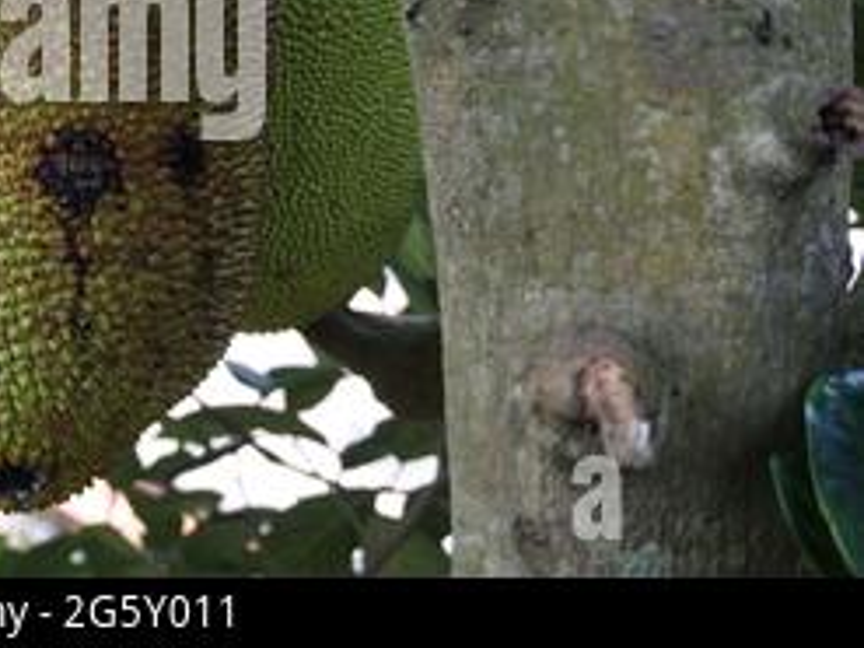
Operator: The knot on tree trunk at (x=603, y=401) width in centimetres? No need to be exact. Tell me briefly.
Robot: 4 cm
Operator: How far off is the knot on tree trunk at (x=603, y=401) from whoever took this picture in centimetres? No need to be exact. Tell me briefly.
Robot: 157 cm, roughly.
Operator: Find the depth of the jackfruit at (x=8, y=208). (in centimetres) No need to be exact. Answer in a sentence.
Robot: It's roughly 192 cm from the lens.
